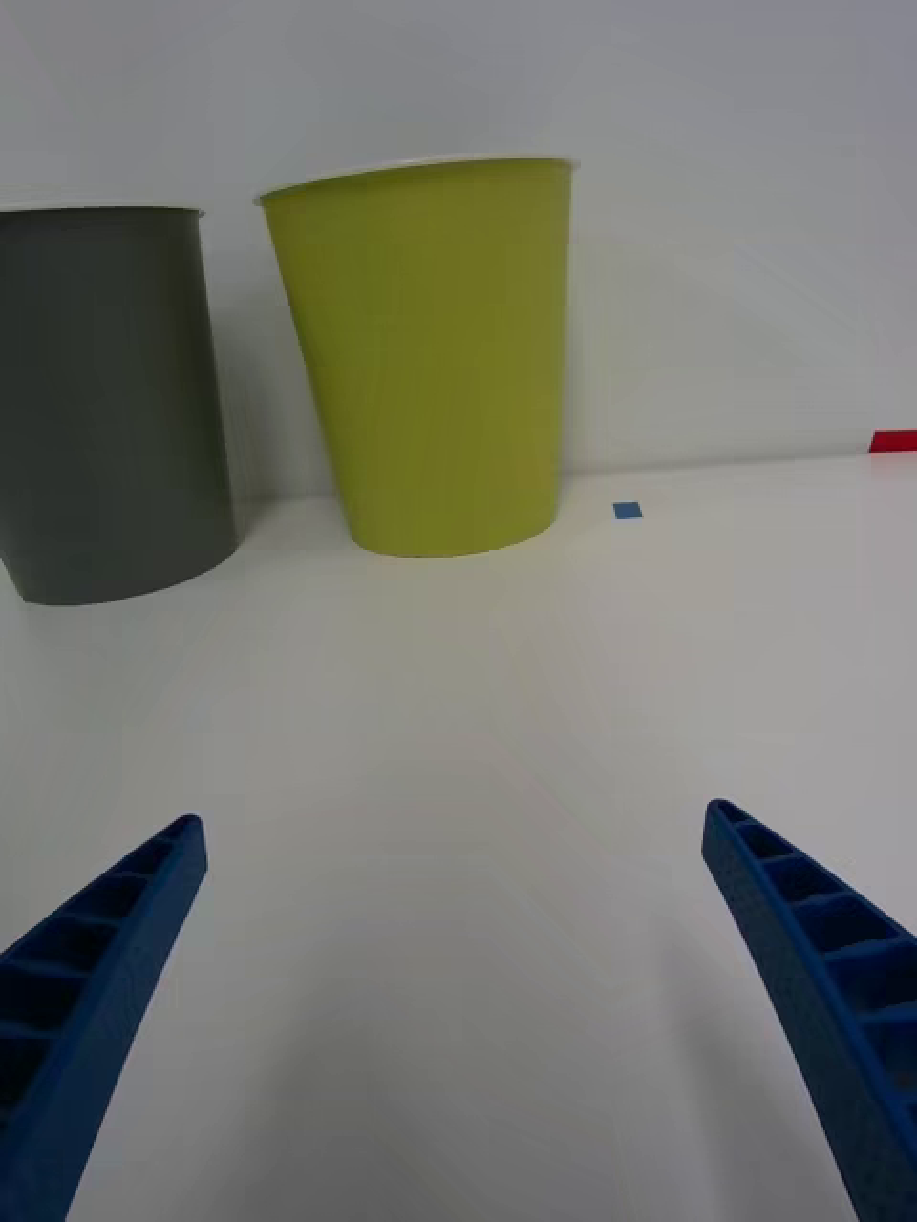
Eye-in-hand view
how wide the green bin at (430, 365) is?
17.0 centimeters
how far away is the gray bin at (106, 411) from the green bin at (430, 365)
19.6 centimeters
